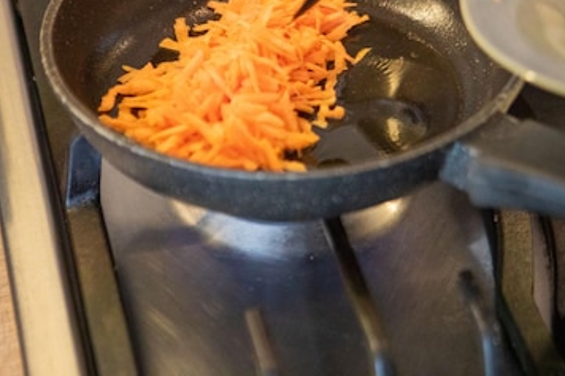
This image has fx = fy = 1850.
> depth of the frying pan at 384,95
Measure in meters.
0.90
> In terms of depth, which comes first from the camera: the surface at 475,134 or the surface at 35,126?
surface at 475,134
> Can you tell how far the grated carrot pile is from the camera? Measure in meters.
0.86
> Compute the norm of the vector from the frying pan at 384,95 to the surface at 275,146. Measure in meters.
0.08
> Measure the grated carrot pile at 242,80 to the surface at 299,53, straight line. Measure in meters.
0.05
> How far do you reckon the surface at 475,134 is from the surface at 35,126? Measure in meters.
0.25
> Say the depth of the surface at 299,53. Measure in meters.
0.90
